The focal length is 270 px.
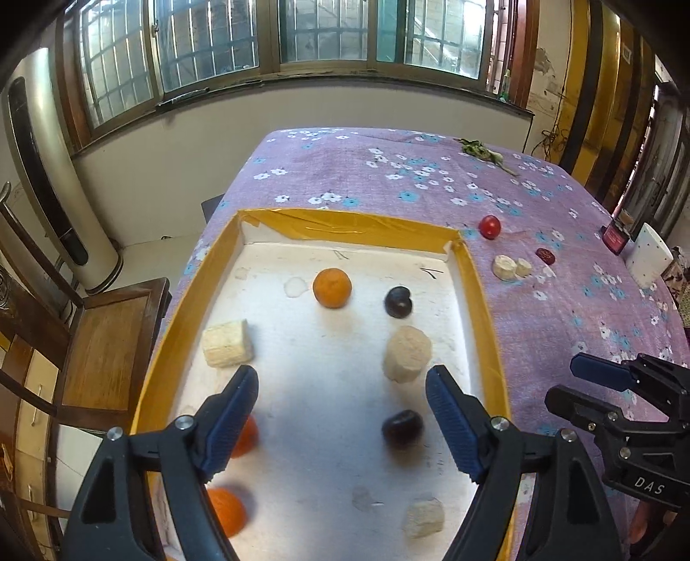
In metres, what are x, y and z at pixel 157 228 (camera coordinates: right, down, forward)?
(-1.217, -0.459, 1.413)

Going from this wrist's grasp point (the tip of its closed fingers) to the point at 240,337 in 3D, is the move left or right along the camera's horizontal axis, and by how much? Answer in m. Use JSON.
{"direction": "left", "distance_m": 0.068}

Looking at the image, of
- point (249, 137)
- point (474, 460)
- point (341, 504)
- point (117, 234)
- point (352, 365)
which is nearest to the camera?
point (474, 460)

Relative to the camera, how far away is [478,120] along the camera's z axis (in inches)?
39.48

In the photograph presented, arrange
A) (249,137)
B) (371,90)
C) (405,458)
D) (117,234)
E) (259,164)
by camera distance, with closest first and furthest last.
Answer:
(405,458) < (259,164) < (371,90) < (249,137) < (117,234)

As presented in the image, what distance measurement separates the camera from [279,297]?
0.23 m

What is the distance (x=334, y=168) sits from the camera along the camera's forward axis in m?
0.40

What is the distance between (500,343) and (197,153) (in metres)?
1.48

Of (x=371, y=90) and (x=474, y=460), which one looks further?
(x=371, y=90)

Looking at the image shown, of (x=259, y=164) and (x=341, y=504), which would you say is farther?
(x=259, y=164)

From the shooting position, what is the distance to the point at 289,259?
0.26m

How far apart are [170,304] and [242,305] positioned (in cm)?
8.6

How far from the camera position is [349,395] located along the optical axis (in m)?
0.18

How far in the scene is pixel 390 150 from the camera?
1.518 feet

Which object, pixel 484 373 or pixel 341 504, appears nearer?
pixel 341 504

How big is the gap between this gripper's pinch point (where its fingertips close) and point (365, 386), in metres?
0.06

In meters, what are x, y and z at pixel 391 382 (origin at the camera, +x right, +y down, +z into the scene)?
(0.038, 0.063, 0.187)

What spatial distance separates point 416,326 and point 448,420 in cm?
13.5

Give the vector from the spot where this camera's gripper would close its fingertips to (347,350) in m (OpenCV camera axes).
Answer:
(0.006, 0.006, 0.072)

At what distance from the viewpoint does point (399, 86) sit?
91.0 cm

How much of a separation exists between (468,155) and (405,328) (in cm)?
54.0

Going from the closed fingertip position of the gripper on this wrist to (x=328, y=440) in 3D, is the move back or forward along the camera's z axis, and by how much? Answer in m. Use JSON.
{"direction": "forward", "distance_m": 0.028}

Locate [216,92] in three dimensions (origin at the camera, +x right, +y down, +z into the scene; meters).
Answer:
(-0.579, -0.955, 0.856)

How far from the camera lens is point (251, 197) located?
344 millimetres

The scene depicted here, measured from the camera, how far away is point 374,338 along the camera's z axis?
0.690ft

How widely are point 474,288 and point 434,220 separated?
150 millimetres

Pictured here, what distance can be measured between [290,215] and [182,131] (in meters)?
1.29
